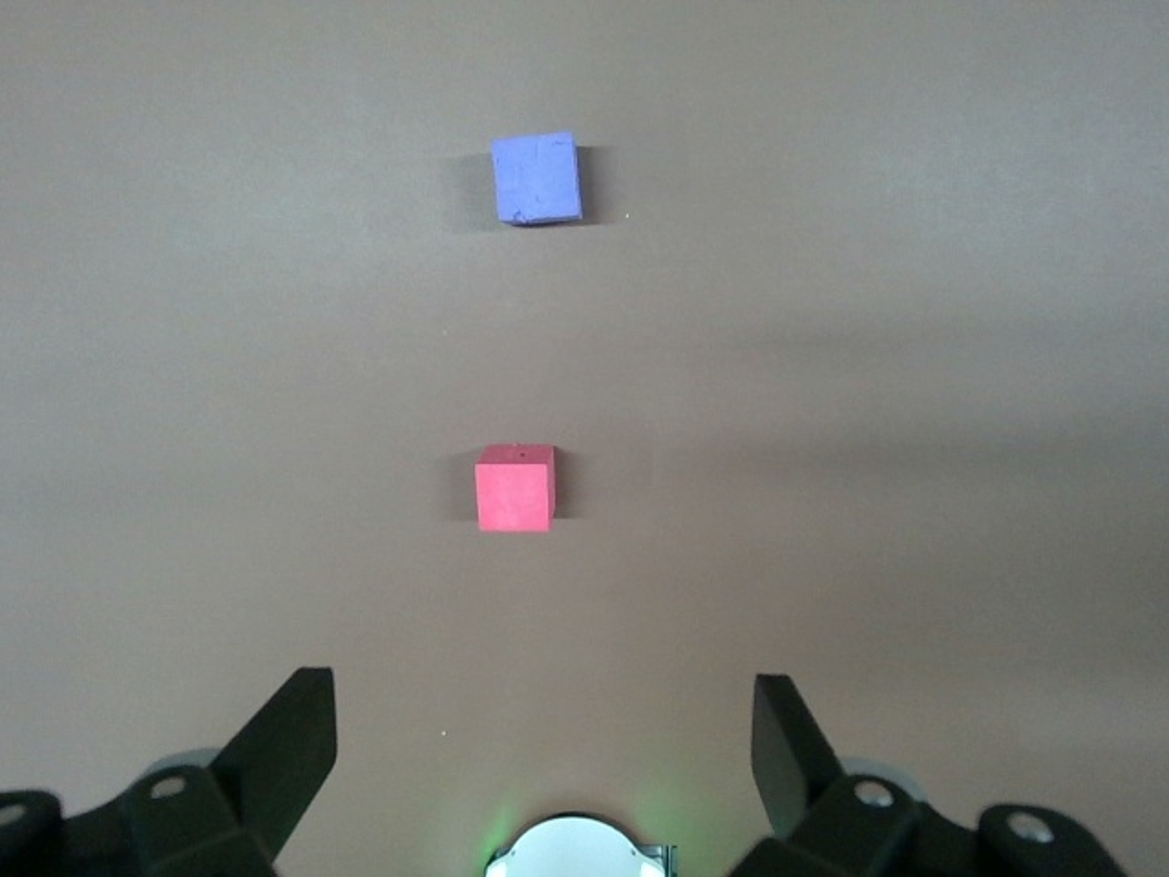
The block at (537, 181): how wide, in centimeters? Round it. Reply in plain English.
Best guess: 6 centimeters.
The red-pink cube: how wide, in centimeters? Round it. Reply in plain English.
Best guess: 6 centimeters.
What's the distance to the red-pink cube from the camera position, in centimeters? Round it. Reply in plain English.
About 59 centimeters.
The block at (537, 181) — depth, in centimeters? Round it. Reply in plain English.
53 centimeters.
